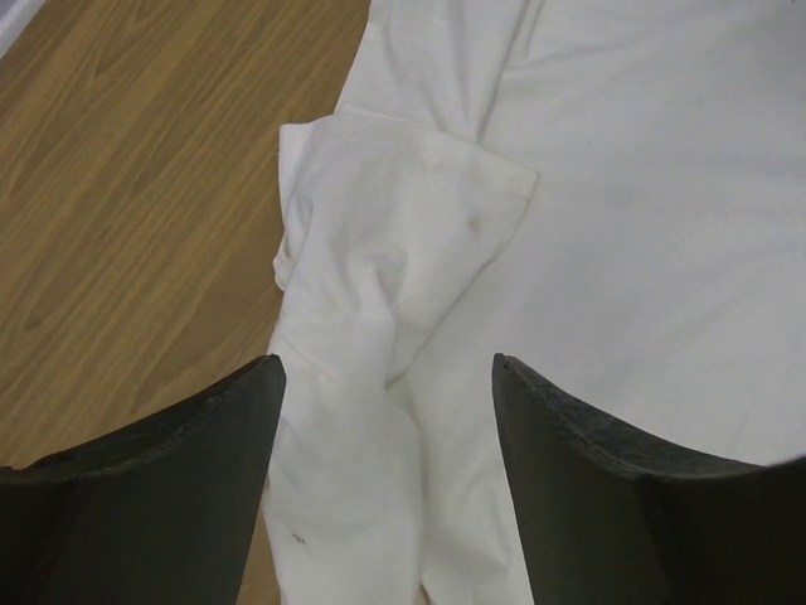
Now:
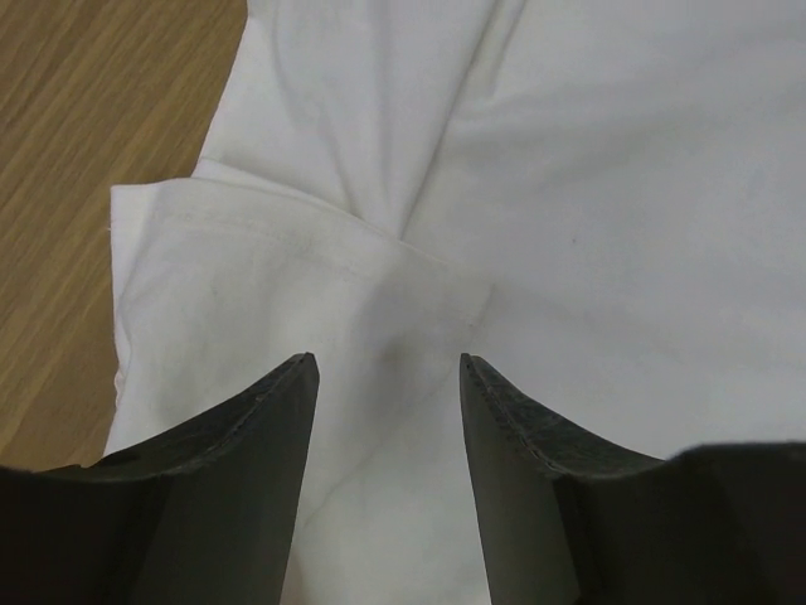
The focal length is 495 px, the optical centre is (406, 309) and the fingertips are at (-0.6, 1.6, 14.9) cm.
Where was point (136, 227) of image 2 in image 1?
[297, 150]
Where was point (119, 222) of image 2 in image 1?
[284, 149]
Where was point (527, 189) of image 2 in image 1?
[557, 112]
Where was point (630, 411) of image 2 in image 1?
[641, 254]
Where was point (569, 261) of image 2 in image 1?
[590, 156]
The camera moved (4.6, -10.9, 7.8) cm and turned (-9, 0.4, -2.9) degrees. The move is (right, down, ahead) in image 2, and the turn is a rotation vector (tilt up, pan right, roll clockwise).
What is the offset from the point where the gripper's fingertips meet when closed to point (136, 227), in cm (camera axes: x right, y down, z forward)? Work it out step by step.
In image 1: (297, 150)
Lens distortion: small
Corrected for the turn = (297, 150) rotated by (9, -0.4, 2.9) degrees = (297, 53)
Disparity in y = 53 - 227 = -174 px
Pixels from centre = 53 - 309 = -256 px
Depth = (focal length * move down - pixels from centre * move ahead) / disparity = (495 * (-10.9) - (-256) * 7.8) / (-174) = (-5395.5 - (-1996.8)) / (-174) = -3398.7 / (-174) = 19.5 cm
Right of the camera ≈ -10.8 cm
Down from the camera ≈ -3.3 cm
Offset = (right, down, depth) - fingertips = (-10.8, -3.3, 19.5) - (-0.6, 1.6, 14.9) = (-10.2, -4.9, 4.6) cm
Between the fingers? no
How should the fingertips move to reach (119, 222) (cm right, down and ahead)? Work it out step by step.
In image 1: (284, 149)
Lens distortion: small
Corrected for the turn = (284, 149) rotated by (9, -0.4, 2.9) degrees = (283, 51)
Disparity in y = 51 - 222 = -171 px
Pixels from centre = 51 - 309 = -258 px
Depth = (focal length * move down - pixels from centre * move ahead) / disparity = (495 * (-10.9) - (-258) * 7.8) / (-171) = (-5395.5 - (-2012.4)) / (-171) = -3383.1 / (-171) = 19.8 cm
Right of the camera ≈ -11.7 cm
Down from the camera ≈ -3.5 cm
Offset = (right, down, depth) - fingertips = (-11.7, -3.5, 19.8) - (-0.6, 1.6, 14.9) = (-11.1, -5.1, 4.9) cm
Between the fingers? no
